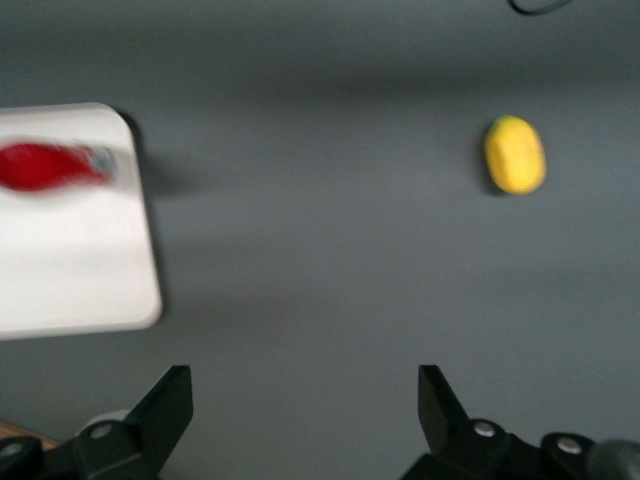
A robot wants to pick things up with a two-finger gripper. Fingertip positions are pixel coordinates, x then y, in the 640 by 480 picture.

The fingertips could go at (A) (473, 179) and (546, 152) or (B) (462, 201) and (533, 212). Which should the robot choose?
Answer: A

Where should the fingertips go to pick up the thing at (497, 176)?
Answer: [[473, 169], [543, 146]]

